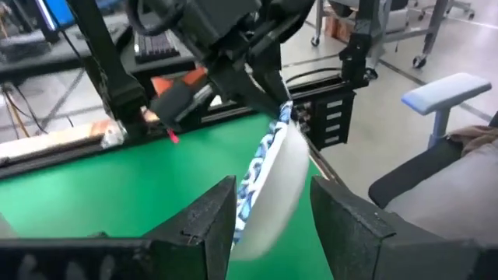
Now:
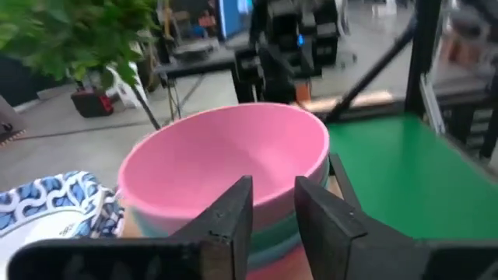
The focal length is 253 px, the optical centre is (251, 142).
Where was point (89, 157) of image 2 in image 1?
out of view
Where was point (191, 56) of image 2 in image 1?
[21, 49]
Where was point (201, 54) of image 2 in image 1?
[38, 48]
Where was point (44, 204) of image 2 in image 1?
out of view
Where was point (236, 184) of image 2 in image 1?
on the gripper
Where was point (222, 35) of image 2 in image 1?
[48, 26]
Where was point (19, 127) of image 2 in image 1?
out of view
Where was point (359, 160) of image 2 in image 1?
[212, 177]
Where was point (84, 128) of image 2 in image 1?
out of view
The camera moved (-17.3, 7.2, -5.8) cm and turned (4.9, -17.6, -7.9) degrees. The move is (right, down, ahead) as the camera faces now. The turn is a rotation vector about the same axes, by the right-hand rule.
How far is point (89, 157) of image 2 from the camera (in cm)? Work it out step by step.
In image 1: out of view, so can't triangulate
Depth ≈ 272.7 cm
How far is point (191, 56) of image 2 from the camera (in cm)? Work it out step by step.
In image 1: (21, 49)
Lens distortion: small
Without the rotation = (21, 49) rotated by (-4.9, 17.6, 7.9) degrees = (148, 67)
Shift in x = 148 − 191 = -43 px
Pixels from centre = 148 − 251 = -103 px
Depth = (focal length × move right − pixels from centre × move ahead) / shift = (253 × (-17.3) − (-103) × (-5.8)) / (-43) = (-4376.9 − 597.4) / (-43) = -4974.3 / (-43) = 115.7 cm
